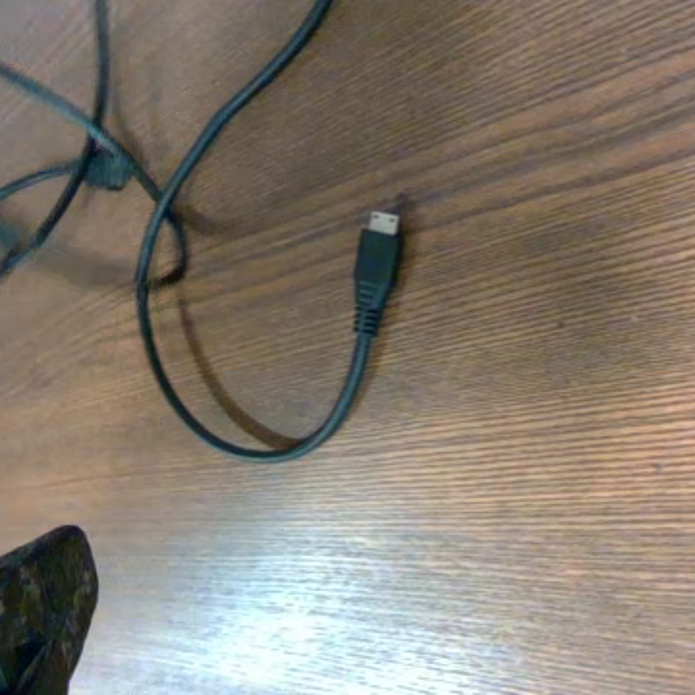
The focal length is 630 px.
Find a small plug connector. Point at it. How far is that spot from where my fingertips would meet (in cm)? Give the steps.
Where the fingertips would meet: at (401, 575), depth ≈ 9.5 cm
Small plug connector: at (379, 253), depth ≈ 22.7 cm
Ahead = object depth - fingertip depth = 22.7 - 9.5 = 13.2 cm
Right of the fingertips ≈ -0.8 cm
Down from the fingertips ≈ -6.8 cm
Straight-line distance = √(ahead² + right² + down²) = √(13.2² + (-0.8)² + (-6.8)²) = 14.9 cm
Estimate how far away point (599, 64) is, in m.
0.185
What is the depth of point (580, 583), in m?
0.200
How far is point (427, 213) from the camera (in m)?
0.223
